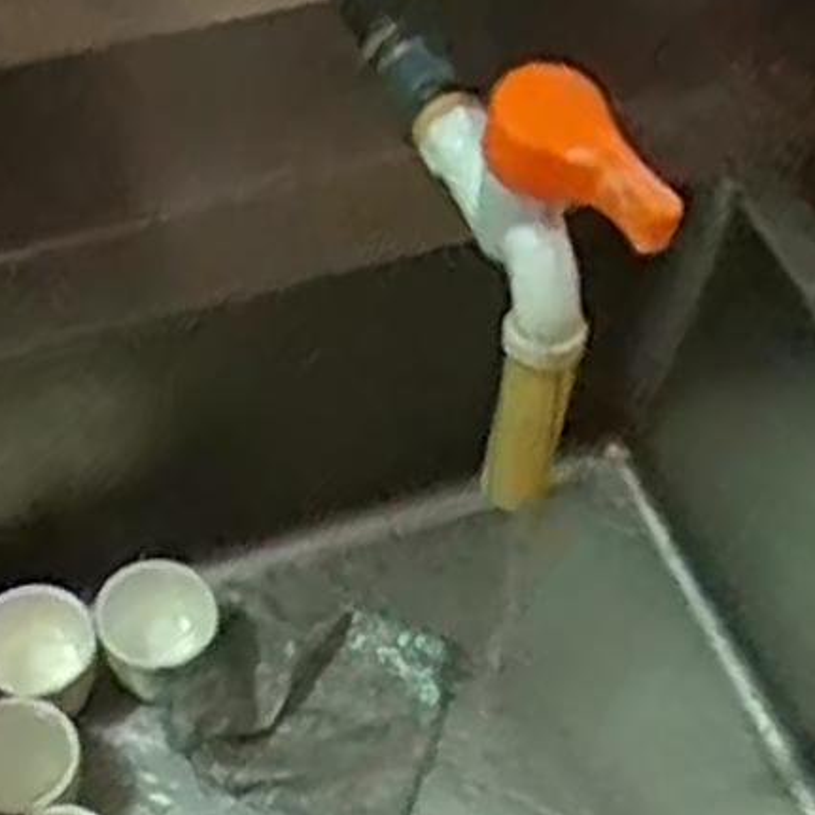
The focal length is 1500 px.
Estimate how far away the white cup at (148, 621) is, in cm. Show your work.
Edge pixels: (109, 667), (205, 579)
True size ≈ 7.5 cm
Size in pixels = √((205 - 109)² + (667 - 579)²) = 130 px
Depth = focal length · true size / size in pixels = 1500 · 7.5 / 130 = 86.5 cm
